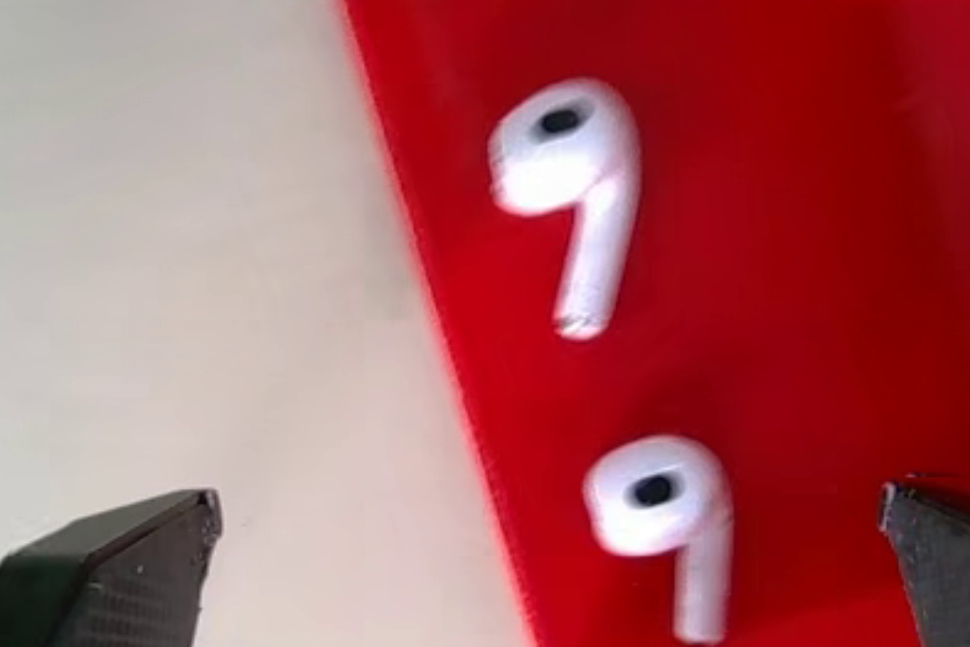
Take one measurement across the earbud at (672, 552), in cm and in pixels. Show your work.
Real size ~ 3.0 cm
Edges: (642, 442), (698, 646)
Size in the image = sqrt((698 - 642)**2 + (646 - 442)**2) = 212 px
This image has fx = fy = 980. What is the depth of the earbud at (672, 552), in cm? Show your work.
Distance = focal length * real size / size in the image = 980 * 3.0 / 212 = 13.9 cm
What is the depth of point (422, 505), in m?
0.143
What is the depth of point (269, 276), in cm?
14.4
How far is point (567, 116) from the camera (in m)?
0.133
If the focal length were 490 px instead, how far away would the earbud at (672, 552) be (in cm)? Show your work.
Distance = focal length * real size / size in the image = 490 * 3.0 / 212 = 6.9 cm
